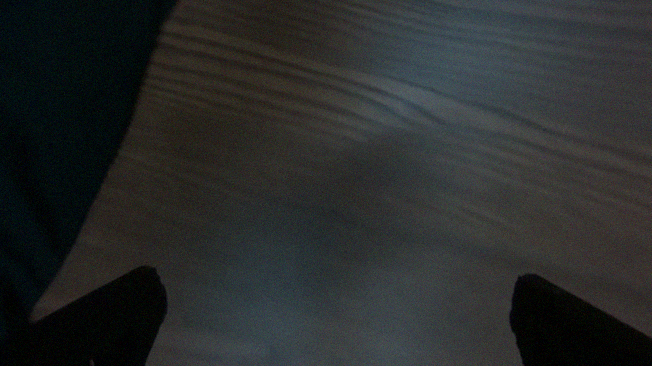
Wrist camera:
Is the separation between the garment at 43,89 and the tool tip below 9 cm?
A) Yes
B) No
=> B
